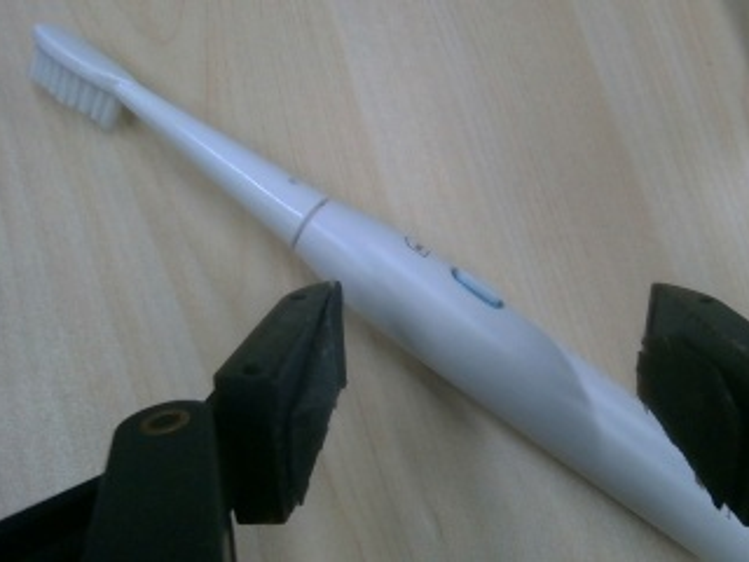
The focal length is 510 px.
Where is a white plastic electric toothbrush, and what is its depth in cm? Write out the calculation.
Pixel: (438, 310)
Endpoints: (388, 334), (441, 259)
Span in the image = √((441 − 388)² + (334 − 259)²) = 92 px
Physical span ≈ 2.3 cm
Depth = focal length × physical span ÷ span in the image = 510 × 2.3 ÷ 92 = 12.8 cm
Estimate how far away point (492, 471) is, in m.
0.145
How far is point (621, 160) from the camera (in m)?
0.168
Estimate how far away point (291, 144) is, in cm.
14.7
